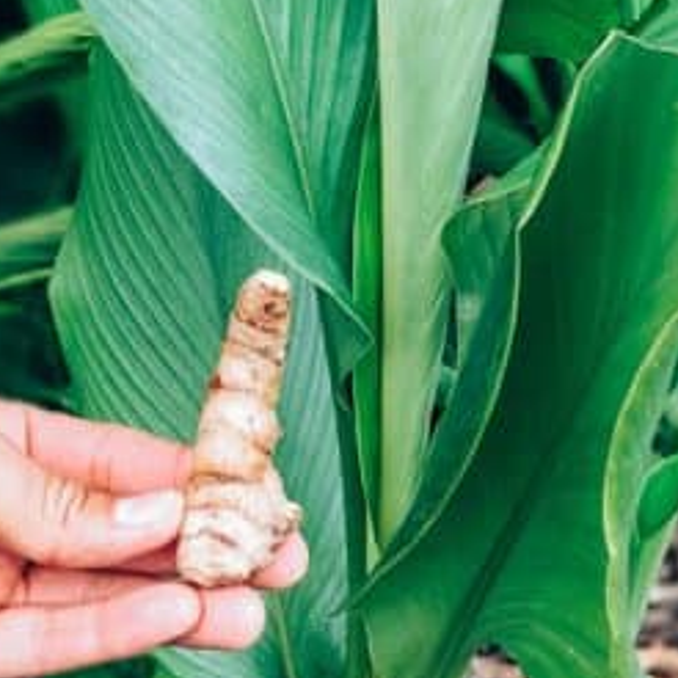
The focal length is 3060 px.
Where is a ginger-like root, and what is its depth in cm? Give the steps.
Position in the image: (241, 447)
Opposite edges: (221, 585), (265, 274)
Apparent size = sqrt((265 - 221)^2 + (585 - 274)^2) = 314 px
True size: about 8.5 cm
Depth = focal length * true size / apparent size = 3060 * 8.5 / 314 = 82.8 cm
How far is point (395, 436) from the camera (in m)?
0.861
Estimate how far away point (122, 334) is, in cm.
93.6
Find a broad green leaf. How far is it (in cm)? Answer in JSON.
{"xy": [591, 367], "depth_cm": 77.0}
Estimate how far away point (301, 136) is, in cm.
85.7
